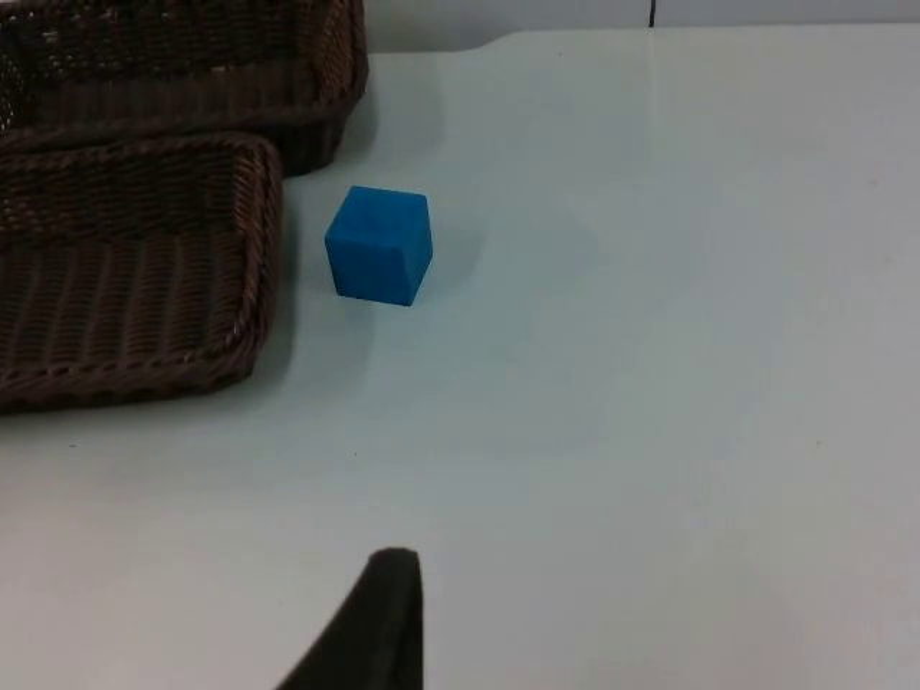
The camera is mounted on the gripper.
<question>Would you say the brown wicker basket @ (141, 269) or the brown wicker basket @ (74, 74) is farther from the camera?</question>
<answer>The brown wicker basket @ (74, 74)</answer>
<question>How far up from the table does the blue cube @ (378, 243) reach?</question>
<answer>1.9 inches</answer>
